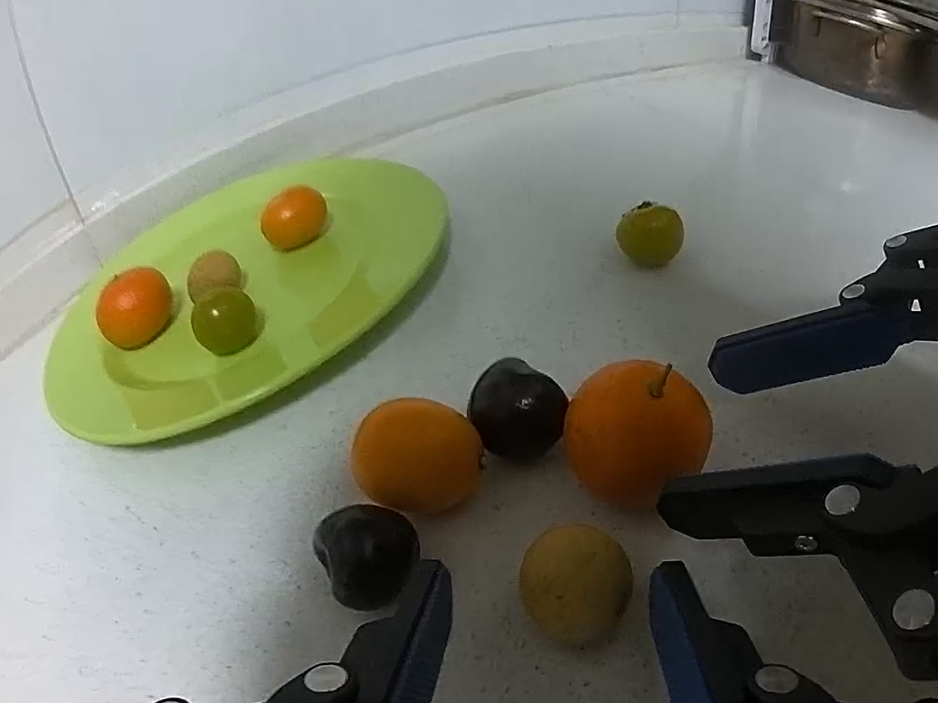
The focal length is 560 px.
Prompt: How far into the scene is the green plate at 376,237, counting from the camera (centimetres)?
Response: Maybe 24.4 centimetres.

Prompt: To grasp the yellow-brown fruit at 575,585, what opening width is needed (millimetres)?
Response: The yellow-brown fruit at 575,585: about 27 millimetres.

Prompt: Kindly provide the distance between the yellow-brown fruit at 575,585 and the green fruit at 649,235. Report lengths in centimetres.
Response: I get 15.8 centimetres.

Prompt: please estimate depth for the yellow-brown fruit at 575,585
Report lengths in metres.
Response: Approximately 0.122 metres.

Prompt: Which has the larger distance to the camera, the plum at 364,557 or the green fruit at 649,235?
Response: The more distant is the green fruit.

